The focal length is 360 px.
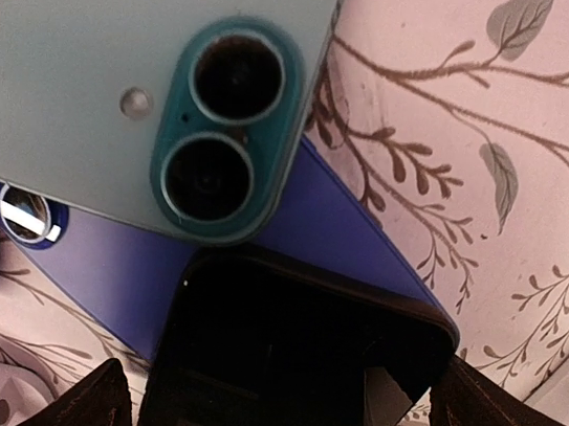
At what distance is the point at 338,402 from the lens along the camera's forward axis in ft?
0.299

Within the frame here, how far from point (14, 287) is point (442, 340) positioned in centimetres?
12.5

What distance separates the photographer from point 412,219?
87 millimetres

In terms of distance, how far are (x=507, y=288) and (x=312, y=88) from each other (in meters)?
0.091

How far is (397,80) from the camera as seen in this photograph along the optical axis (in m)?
0.075

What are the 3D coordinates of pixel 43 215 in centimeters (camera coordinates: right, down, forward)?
(-5.5, 0.1, 6.9)

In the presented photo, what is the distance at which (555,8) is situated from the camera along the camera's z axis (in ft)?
0.228

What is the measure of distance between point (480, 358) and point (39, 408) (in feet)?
0.516

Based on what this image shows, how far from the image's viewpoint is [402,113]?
0.255 feet

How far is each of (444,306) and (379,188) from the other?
4.5 cm

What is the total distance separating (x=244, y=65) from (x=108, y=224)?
0.047 m

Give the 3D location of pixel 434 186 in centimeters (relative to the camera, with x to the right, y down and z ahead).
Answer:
(3.8, -0.6, 8.5)

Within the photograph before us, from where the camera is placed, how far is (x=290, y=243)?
0.083 meters

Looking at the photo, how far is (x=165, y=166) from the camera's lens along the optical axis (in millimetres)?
58

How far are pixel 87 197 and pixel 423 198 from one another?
0.076 m

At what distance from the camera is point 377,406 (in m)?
0.093

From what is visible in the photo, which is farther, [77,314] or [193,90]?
[77,314]

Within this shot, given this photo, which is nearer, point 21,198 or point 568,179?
point 21,198

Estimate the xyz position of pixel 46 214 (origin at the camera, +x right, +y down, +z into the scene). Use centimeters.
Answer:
(-5.4, 0.1, 6.9)

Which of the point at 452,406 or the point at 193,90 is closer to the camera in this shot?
the point at 193,90

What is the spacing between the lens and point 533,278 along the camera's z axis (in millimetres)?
100
